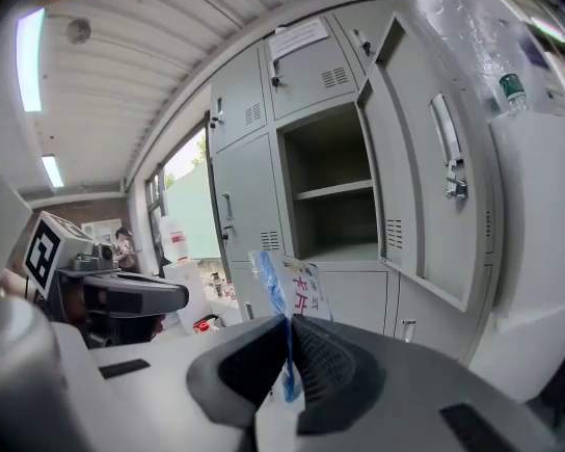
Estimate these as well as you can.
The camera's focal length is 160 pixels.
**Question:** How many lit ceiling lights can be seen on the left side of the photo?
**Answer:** There are two lit ceiling lights on the left side.

**Question:** The packet located at (291,287) or the spot at pixel (263,330): which one is nearer the camera? Tell me briefly.
**Answer:** It looks like the spot at pixel (263,330) is nearer.

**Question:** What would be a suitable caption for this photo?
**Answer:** A robot gripper holds a small plastic packet in front of a grey metal locker cabinet.

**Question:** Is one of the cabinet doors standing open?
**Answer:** Yes, one is open.

